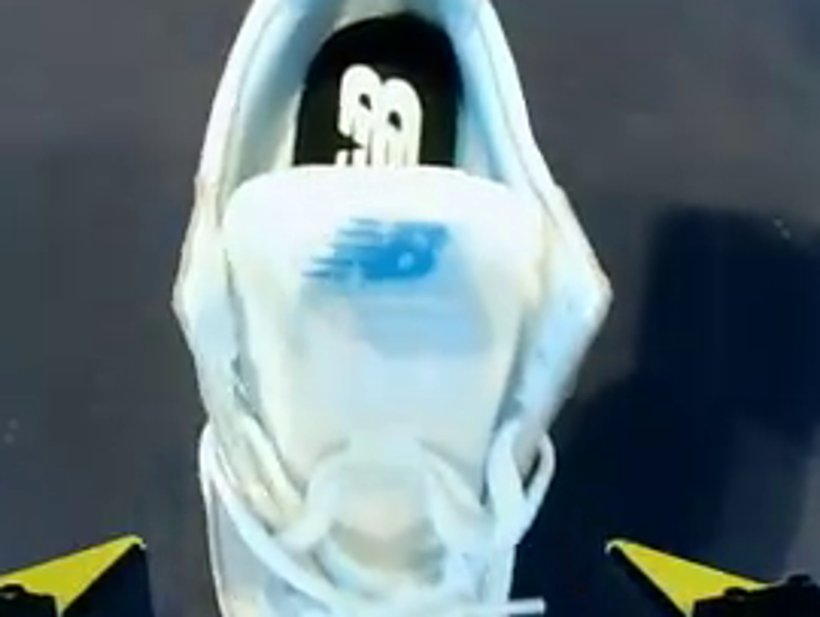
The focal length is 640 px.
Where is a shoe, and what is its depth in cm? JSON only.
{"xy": [381, 363], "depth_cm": 14.2}
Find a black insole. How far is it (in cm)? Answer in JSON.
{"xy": [375, 104], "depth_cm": 20.4}
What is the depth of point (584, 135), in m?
0.25
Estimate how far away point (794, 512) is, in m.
0.25
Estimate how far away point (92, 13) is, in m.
0.25
